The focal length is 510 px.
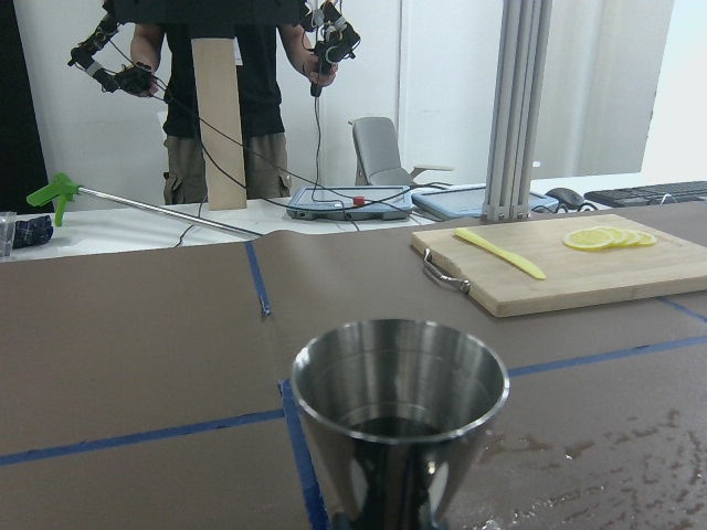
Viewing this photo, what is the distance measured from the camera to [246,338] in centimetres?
46.4

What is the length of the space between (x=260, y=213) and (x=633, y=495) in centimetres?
106.3

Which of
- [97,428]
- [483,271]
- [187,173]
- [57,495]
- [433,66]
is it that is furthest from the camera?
[433,66]

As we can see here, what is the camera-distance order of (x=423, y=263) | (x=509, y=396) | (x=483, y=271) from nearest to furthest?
(x=509, y=396), (x=483, y=271), (x=423, y=263)

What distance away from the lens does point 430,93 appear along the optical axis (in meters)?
2.670

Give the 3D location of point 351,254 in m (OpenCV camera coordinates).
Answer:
(-0.003, -0.018, 0.668)

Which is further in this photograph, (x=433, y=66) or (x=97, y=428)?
(x=433, y=66)

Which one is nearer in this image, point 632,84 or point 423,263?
point 423,263

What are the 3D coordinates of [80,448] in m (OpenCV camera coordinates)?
(-0.176, 0.116, 0.329)

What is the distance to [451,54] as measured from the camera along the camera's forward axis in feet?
8.633

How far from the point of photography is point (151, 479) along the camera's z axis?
0.999 ft

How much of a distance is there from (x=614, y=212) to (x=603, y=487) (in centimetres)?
65.1

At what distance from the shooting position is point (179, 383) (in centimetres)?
39.7

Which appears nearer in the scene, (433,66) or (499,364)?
(499,364)

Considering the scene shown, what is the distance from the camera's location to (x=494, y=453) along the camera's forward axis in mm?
323

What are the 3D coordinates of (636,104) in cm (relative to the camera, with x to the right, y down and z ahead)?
(129.8, -75.2, 235.2)

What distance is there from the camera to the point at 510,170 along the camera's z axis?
2.471 ft

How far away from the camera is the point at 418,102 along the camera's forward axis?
266.7 cm

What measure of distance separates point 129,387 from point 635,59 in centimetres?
262.9

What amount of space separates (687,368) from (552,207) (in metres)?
0.837

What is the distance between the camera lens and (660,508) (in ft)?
0.920

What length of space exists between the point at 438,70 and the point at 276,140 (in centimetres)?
131.7

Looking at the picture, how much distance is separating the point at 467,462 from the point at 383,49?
2637 mm
